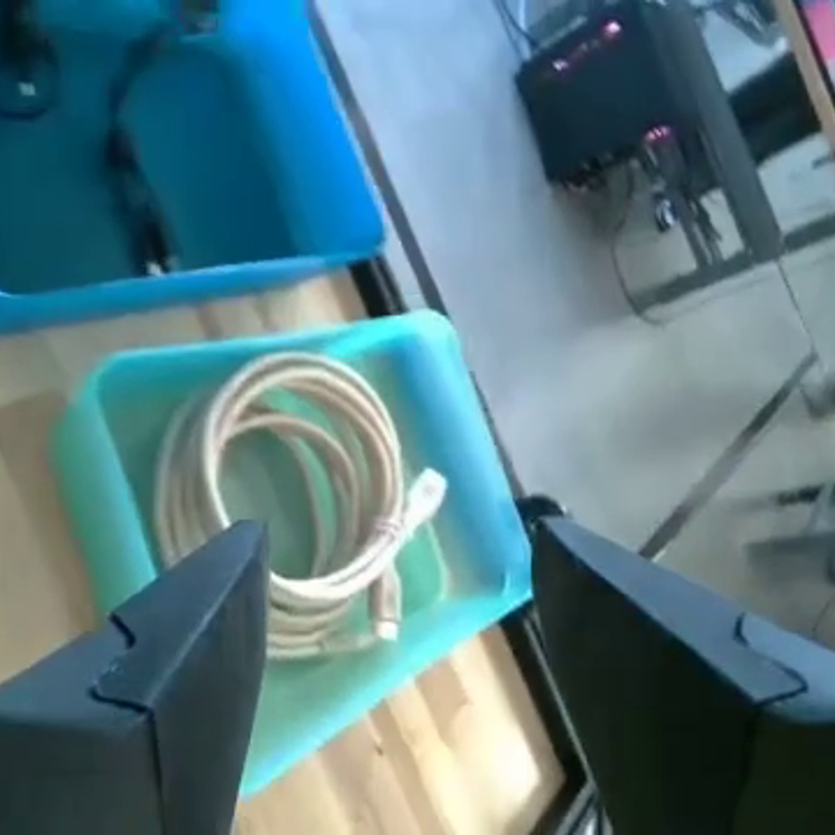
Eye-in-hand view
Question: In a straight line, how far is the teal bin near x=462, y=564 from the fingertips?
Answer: 40.7 cm

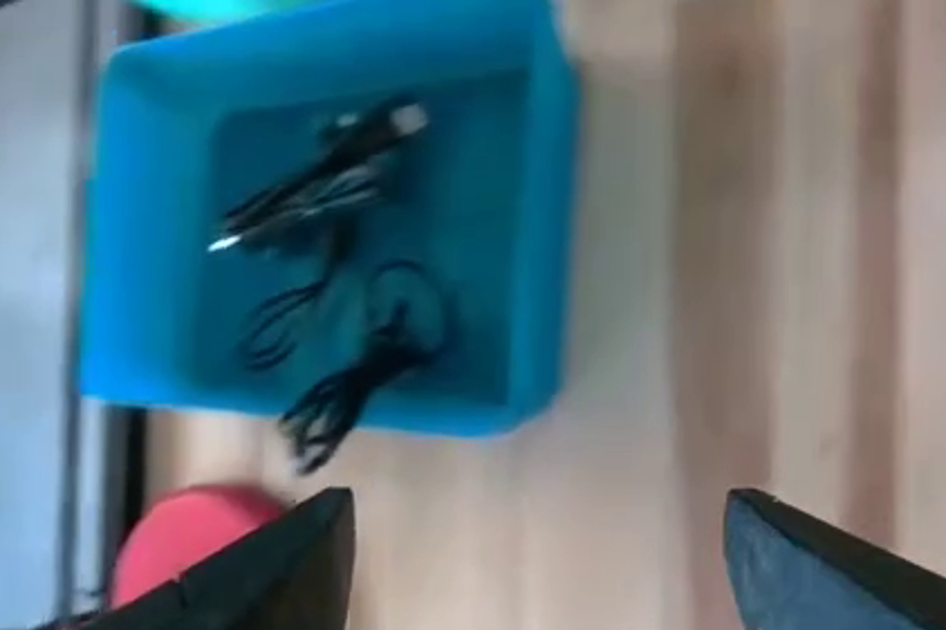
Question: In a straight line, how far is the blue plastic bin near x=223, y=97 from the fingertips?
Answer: 39.5 cm

